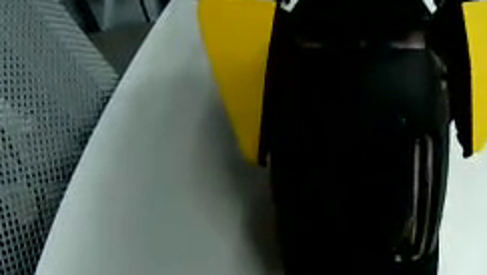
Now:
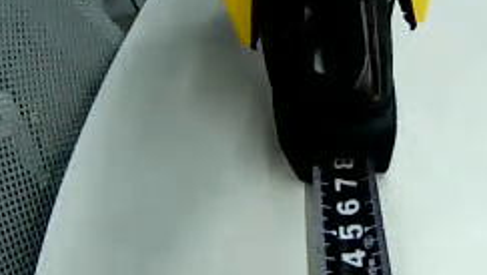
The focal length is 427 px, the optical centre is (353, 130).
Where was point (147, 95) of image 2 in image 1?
[138, 160]
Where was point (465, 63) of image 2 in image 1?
out of view
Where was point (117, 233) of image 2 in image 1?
out of view
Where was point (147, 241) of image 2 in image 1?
out of view
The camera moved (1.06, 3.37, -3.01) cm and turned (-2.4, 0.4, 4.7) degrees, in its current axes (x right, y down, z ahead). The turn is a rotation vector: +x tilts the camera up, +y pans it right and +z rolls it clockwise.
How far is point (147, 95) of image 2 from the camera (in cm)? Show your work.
In image 1: (138, 160)
Lens distortion: too large to triangulate
Depth ~ 21.2 cm
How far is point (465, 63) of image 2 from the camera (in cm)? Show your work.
In image 1: out of view, so can't triangulate
Depth ~ 21.0 cm
